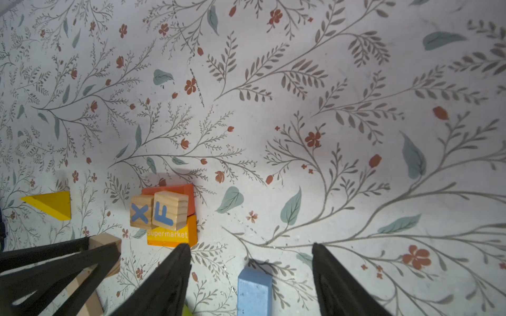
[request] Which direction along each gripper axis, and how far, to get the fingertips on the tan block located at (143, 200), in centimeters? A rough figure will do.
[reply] 11 centimeters left, 3 centimeters down, 8 centimeters forward
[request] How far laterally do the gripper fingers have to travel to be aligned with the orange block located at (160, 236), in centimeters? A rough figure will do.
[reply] 9 centimeters left
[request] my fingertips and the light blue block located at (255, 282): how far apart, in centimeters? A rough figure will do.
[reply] 8 centimeters
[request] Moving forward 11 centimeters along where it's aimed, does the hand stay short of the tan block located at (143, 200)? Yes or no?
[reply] No
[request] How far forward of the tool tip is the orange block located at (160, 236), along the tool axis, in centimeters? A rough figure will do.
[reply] 7 centimeters
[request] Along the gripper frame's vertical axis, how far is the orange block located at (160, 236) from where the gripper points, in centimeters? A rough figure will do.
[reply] 7 centimeters down
